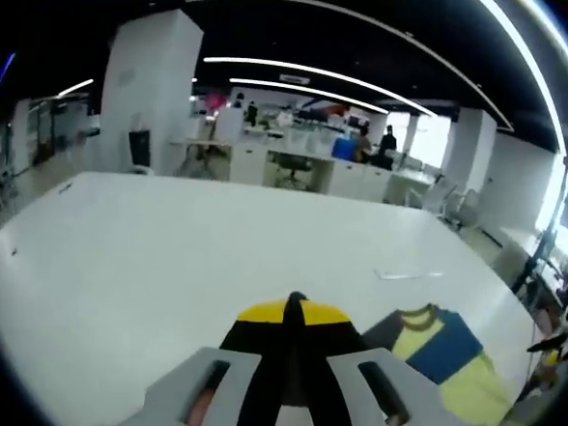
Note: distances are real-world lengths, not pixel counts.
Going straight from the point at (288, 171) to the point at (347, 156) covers 3.9 feet.
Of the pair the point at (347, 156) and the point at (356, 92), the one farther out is the point at (356, 92).
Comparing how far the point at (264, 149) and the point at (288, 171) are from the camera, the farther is the point at (288, 171).
